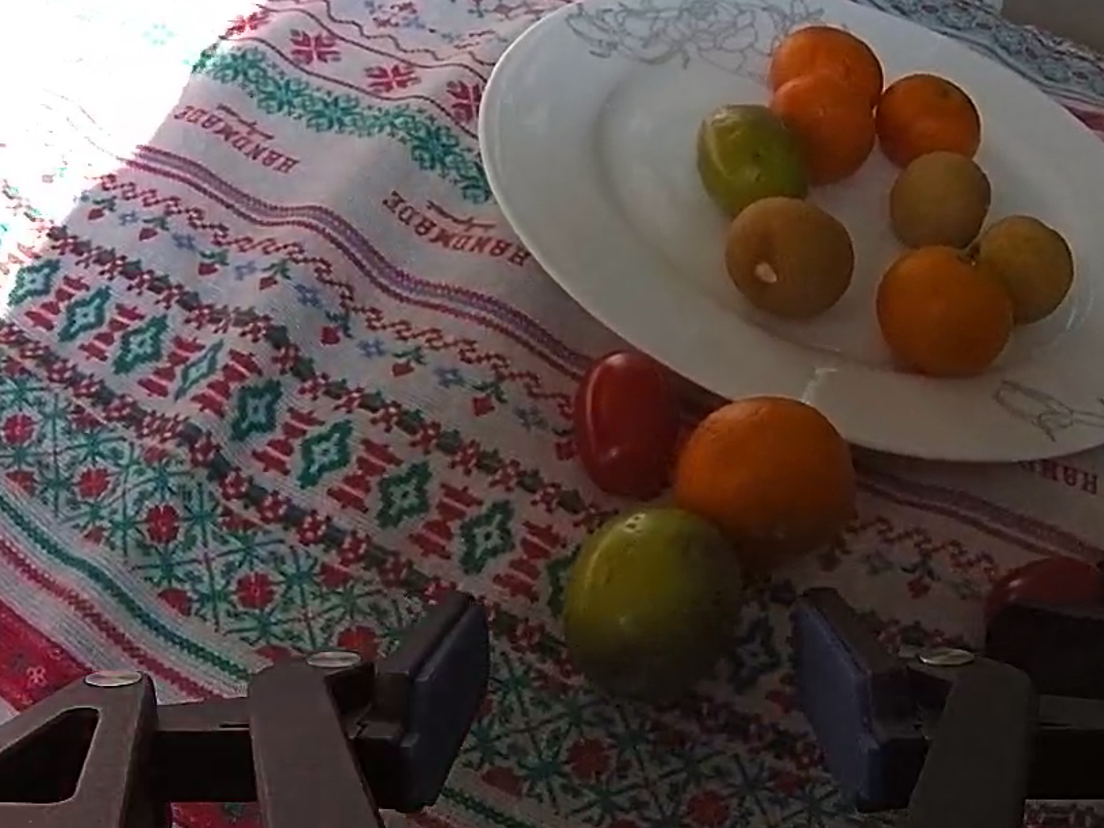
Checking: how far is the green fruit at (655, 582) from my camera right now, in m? 0.158 m
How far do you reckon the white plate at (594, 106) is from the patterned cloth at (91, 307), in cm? 14.2 cm
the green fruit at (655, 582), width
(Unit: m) 0.028 m
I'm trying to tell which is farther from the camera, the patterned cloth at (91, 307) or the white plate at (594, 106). the white plate
